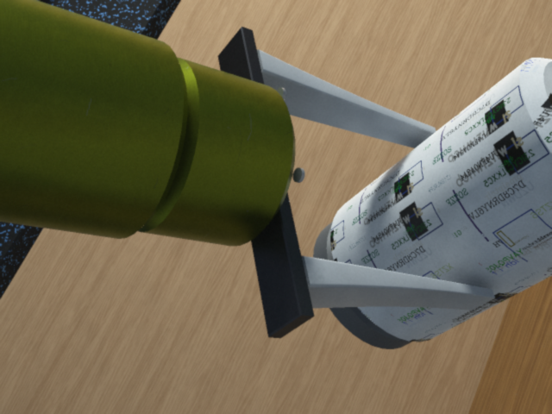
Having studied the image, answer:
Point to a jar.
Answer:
[457, 210]

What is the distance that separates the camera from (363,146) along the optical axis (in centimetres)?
147.6

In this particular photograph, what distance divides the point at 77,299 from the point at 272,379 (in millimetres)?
416

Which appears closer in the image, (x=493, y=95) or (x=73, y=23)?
(x=73, y=23)

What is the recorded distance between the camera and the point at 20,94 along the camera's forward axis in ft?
0.588

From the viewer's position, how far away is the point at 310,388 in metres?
1.303

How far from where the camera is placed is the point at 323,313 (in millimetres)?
1353

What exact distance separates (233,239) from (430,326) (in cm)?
12.7

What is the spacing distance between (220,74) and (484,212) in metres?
0.117

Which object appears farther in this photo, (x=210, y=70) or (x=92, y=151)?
(x=210, y=70)

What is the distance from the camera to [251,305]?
1.371 m

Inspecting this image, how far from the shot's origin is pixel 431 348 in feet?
4.301

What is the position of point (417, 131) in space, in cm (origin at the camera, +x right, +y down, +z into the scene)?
(6.5, -3.5, 32.9)

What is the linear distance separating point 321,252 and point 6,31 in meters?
0.203

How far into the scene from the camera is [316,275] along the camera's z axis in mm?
234

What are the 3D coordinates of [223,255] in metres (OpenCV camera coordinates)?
(-0.103, 0.096, 1.413)

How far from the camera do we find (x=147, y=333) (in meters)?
1.368

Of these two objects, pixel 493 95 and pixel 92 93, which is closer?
pixel 92 93
